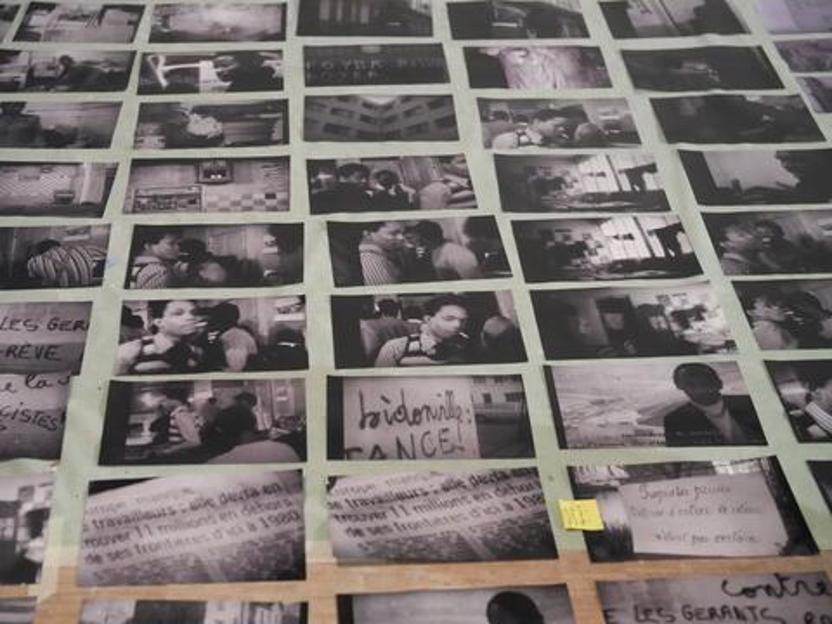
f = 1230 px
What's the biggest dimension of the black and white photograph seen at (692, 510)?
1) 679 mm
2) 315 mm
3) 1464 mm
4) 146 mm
4)
